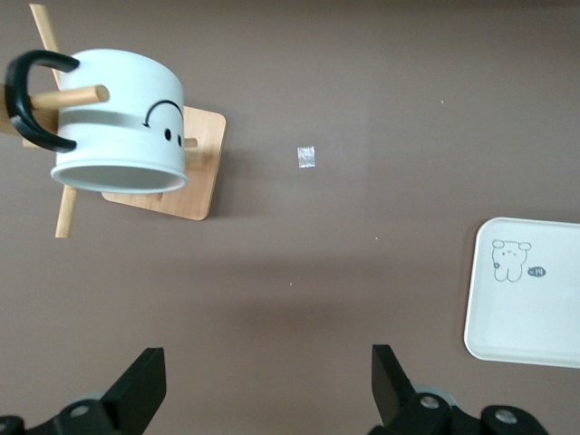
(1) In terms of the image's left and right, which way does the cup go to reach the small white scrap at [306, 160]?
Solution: right
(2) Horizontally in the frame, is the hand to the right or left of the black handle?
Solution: right
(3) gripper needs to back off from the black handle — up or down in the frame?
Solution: down
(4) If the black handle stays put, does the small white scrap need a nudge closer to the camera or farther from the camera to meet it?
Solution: closer
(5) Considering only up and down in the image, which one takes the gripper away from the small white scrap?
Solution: down
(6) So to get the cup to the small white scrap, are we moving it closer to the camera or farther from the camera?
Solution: farther
